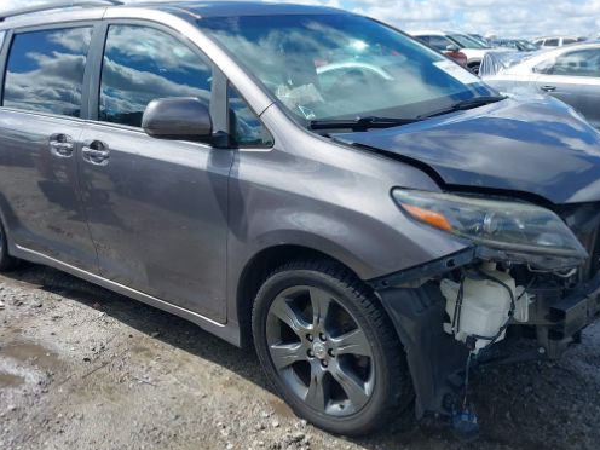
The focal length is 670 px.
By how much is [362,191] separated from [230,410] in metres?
1.29

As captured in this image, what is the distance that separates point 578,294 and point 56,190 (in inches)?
113

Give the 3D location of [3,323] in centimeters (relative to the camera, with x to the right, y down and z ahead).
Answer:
(-190, 63, 422)

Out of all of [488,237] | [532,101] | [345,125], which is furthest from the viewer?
[532,101]

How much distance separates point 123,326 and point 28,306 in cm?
84

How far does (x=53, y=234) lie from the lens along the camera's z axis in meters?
4.14

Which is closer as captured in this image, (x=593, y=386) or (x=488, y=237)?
(x=488, y=237)

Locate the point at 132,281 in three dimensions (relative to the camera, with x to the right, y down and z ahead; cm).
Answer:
(-92, 31, 366)

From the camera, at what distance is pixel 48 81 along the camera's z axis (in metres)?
4.03

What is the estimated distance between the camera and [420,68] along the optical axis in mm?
3710

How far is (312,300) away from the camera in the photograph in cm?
282

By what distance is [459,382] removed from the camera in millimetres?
2679

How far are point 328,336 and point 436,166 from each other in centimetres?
85

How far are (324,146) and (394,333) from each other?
81 centimetres

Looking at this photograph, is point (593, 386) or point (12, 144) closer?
point (593, 386)

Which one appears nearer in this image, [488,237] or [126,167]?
[488,237]

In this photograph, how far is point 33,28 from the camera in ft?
14.0

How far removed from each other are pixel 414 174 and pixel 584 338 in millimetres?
1784

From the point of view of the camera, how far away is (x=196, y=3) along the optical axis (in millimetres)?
3665

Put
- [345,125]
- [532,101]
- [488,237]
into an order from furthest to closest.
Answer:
[532,101]
[345,125]
[488,237]

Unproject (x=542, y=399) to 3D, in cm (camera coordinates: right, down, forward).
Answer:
(113, 81, 315)

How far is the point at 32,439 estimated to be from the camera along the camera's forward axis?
3.00m

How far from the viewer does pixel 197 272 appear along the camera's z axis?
10.7ft
